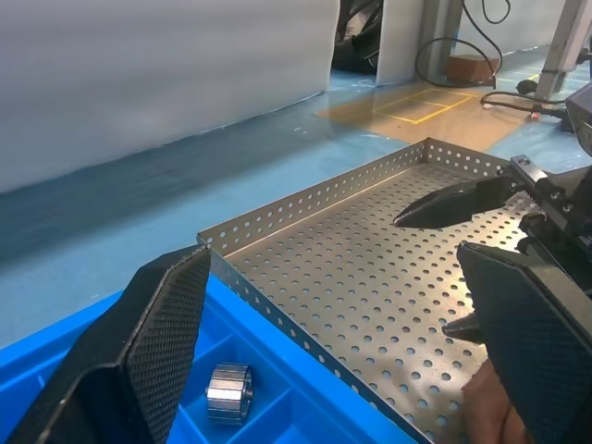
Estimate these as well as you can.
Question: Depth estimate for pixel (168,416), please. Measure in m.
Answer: approximately 0.073 m

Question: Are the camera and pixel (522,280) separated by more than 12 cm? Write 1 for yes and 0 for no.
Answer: 0

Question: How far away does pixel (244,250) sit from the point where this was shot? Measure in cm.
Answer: approximately 37.8 cm

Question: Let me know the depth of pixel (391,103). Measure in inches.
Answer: approximately 33.0 in

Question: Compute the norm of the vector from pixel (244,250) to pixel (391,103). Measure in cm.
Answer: approximately 61.9 cm

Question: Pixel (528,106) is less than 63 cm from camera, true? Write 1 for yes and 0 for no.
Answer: 0

